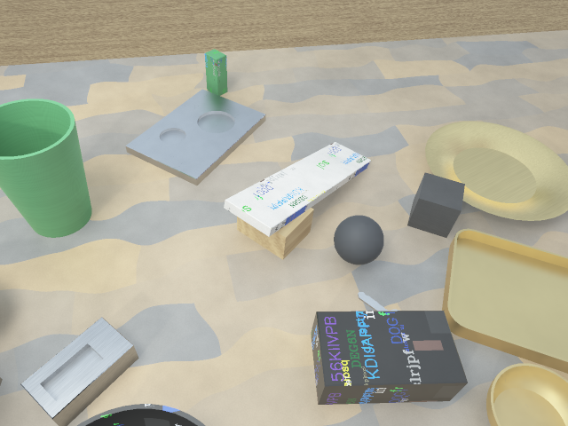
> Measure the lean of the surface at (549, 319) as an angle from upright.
About 90 degrees.
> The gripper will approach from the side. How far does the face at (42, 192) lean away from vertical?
About 7 degrees.
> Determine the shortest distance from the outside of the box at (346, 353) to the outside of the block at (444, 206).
About 10.9 centimetres.
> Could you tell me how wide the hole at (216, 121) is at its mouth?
About 4.4 centimetres.
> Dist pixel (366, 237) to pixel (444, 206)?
About 9.0 centimetres.
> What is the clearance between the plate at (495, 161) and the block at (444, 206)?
About 0.4 centimetres.
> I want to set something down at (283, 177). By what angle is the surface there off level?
About 15 degrees.
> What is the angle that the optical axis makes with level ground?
About 48 degrees.
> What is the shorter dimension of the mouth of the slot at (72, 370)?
About 1.8 centimetres.
